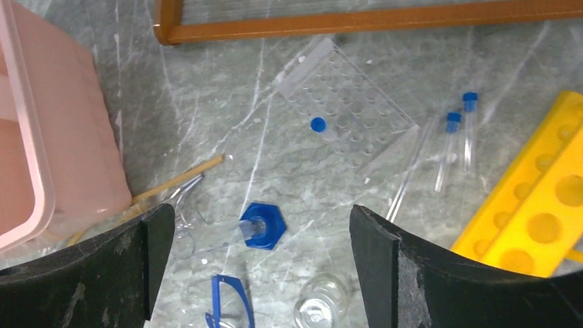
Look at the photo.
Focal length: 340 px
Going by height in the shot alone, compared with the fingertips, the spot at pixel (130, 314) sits lower.
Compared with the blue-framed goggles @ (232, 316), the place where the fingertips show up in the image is higher.
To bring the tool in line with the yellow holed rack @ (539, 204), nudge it right.
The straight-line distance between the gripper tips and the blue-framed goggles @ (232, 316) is 29.0cm.
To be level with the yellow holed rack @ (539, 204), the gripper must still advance 5.3cm.
